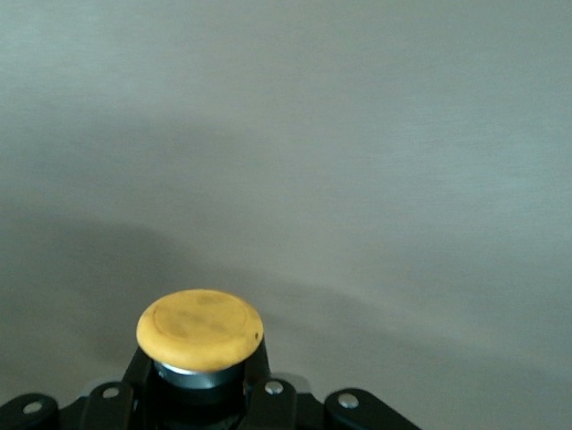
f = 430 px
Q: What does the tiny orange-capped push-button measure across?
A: ~1.5in
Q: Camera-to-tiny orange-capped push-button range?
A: ~4.9in
